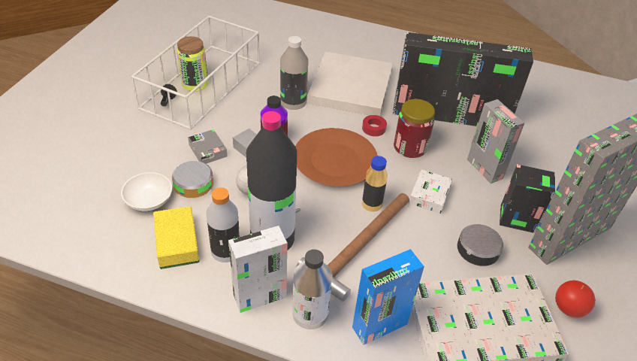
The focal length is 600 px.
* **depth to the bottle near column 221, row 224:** 106.5 cm
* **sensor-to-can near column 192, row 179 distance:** 124.8 cm
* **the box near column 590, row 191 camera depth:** 103.8 cm
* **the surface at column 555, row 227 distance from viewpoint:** 112.1 cm
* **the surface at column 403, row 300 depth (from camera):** 99.3 cm
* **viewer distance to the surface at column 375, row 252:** 118.1 cm
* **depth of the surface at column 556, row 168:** 137.9 cm
